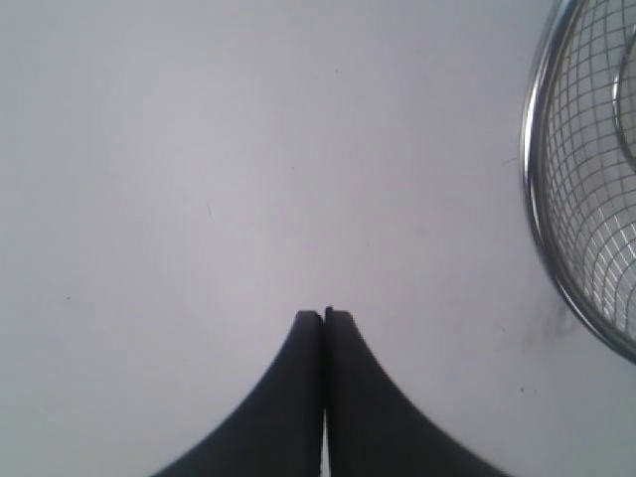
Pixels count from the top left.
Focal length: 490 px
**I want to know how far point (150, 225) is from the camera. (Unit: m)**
Roughly 0.226 m from the viewpoint.

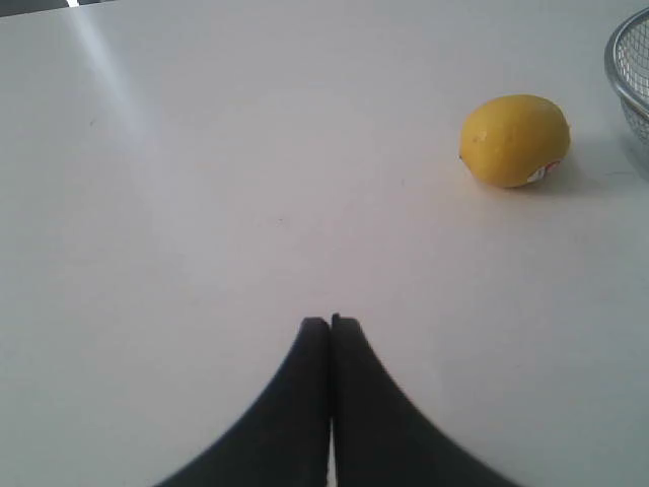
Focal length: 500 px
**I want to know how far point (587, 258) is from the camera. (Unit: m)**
Roughly 0.272 m from the viewpoint.

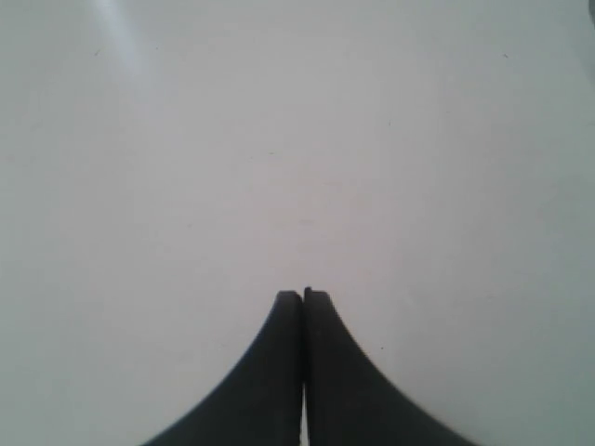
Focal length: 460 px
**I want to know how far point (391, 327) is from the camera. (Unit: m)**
Roughly 0.222 m from the viewpoint.

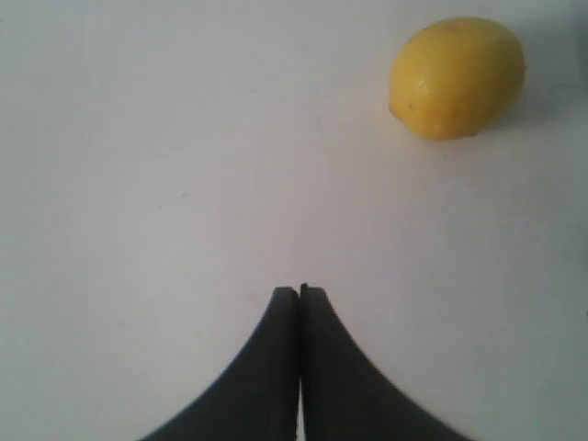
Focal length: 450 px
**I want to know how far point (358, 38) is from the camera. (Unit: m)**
Roughly 0.264 m from the viewpoint.

